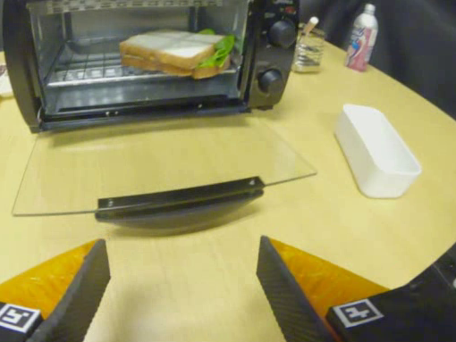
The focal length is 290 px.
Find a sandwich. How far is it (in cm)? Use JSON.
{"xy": [182, 54], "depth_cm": 33.1}
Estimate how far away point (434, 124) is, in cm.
42.9
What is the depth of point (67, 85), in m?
0.371
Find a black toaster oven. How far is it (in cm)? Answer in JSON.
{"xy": [75, 85], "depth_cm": 37.8}
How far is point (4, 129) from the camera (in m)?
0.373
